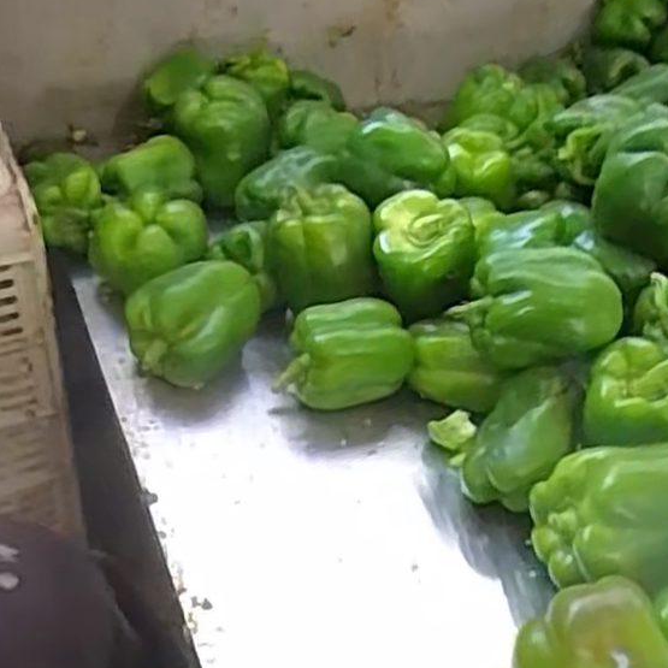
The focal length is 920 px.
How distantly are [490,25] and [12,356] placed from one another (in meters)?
0.725

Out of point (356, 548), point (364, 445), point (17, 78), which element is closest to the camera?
point (356, 548)

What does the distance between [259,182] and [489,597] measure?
1.393 feet

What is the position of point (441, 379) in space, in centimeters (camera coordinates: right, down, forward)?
(8.4, 3.6, 72.2)

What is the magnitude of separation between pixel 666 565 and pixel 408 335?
25.5 centimetres

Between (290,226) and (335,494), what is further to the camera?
(290,226)

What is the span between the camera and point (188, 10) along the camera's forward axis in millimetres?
1018

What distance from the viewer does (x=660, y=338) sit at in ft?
2.245

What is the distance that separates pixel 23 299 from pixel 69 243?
90 millimetres

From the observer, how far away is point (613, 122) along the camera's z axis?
32.74 inches

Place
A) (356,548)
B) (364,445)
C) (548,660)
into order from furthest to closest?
1. (364,445)
2. (356,548)
3. (548,660)

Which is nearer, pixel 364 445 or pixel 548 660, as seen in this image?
pixel 548 660

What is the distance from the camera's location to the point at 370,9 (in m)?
1.119

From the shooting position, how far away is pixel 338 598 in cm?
57.6

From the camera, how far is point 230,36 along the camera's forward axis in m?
1.069

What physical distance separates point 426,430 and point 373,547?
124 mm

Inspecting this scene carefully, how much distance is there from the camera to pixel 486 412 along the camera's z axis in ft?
2.347

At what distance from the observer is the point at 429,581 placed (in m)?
0.600

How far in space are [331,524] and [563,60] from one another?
782 millimetres

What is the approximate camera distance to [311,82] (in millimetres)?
1024

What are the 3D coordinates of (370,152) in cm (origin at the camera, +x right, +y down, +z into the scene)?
(3.1, -15.4, 78.5)

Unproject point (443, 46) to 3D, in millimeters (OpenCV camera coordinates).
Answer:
(135, -355, 1148)

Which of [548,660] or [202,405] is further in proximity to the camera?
[202,405]
